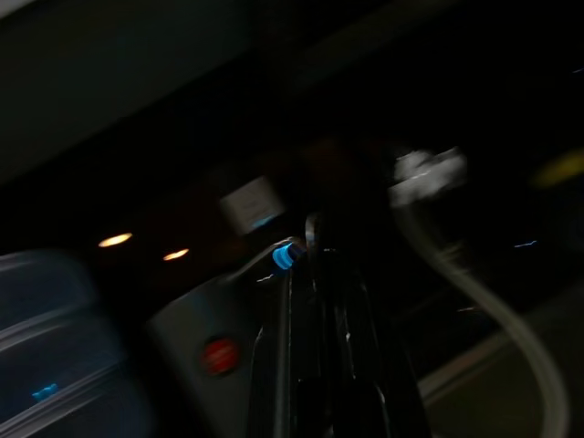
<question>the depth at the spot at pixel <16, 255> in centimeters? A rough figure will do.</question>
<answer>roughly 48cm</answer>
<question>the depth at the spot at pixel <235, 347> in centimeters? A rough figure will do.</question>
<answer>roughly 43cm</answer>
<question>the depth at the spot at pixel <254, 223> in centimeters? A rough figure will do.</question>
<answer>roughly 68cm</answer>
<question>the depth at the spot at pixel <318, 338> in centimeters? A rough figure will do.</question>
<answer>roughly 7cm</answer>
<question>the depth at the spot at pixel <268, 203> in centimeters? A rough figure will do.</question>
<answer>roughly 69cm</answer>
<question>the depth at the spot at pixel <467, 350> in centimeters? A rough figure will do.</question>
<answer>roughly 51cm</answer>
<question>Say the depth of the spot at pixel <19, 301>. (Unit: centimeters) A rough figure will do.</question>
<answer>roughly 46cm</answer>
